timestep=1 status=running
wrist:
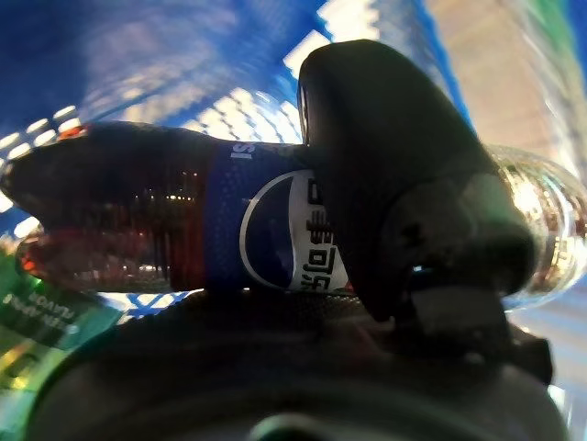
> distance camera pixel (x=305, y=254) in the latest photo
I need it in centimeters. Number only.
7.3
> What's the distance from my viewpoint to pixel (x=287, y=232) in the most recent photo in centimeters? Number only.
7.3
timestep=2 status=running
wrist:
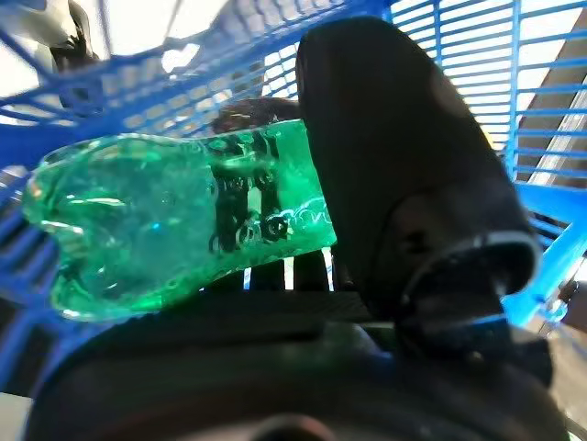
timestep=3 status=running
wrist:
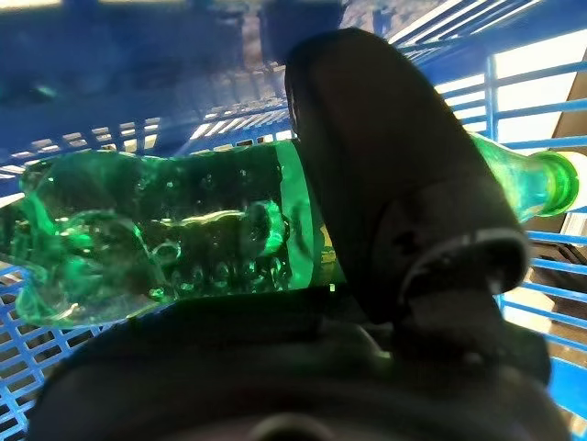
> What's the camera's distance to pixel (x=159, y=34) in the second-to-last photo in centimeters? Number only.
49.9
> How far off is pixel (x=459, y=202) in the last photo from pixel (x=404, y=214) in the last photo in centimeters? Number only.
1.0
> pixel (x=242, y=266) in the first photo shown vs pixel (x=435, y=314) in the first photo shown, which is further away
pixel (x=242, y=266) in the first photo shown
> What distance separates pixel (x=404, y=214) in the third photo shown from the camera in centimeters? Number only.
5.4
